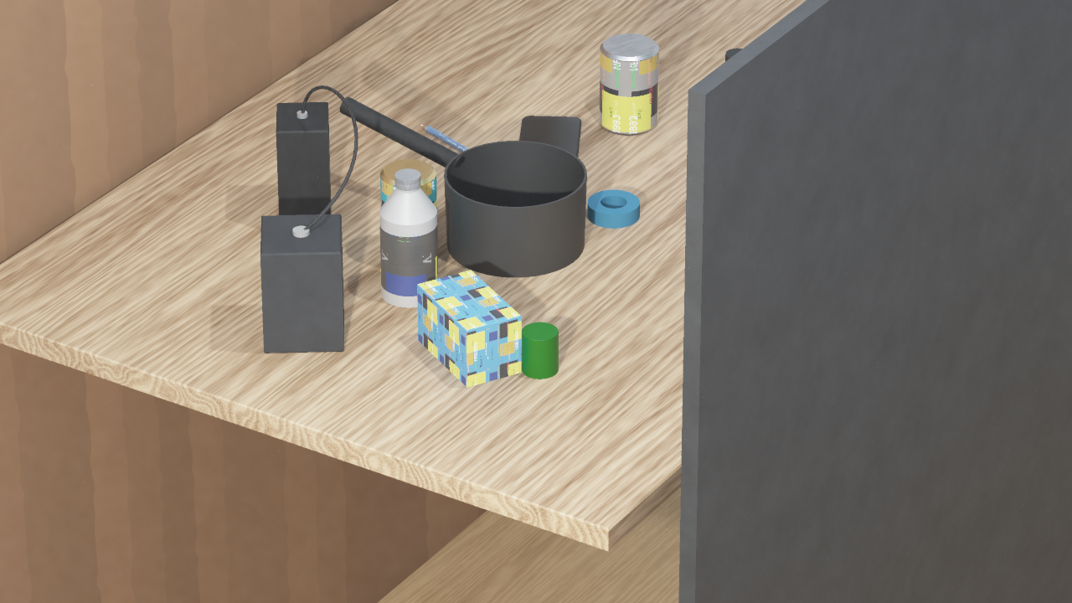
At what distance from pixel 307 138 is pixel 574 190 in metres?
0.327

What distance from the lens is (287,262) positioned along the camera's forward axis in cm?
486.8

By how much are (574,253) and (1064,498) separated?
76.5 cm

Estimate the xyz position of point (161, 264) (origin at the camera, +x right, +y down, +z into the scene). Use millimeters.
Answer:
(-445, -44, 5109)

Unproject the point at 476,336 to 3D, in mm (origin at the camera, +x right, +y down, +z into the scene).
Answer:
(-66, 39, 4834)

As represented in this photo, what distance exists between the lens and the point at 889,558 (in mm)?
4997

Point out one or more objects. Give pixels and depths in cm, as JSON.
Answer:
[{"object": "bottle", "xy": [407, 240], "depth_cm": 497.4}, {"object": "cylinder", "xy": [539, 350], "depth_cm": 485.8}]

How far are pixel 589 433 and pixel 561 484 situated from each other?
0.363 ft

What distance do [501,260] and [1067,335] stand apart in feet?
2.409

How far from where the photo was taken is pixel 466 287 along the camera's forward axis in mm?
4907

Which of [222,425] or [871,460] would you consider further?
[222,425]

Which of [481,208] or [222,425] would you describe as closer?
[481,208]

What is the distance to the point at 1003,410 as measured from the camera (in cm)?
517.8

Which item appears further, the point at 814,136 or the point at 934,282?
the point at 934,282

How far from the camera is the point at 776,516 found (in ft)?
15.388

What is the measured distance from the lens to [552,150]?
5.166m

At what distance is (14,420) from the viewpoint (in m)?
5.245

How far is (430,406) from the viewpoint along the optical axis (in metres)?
4.826
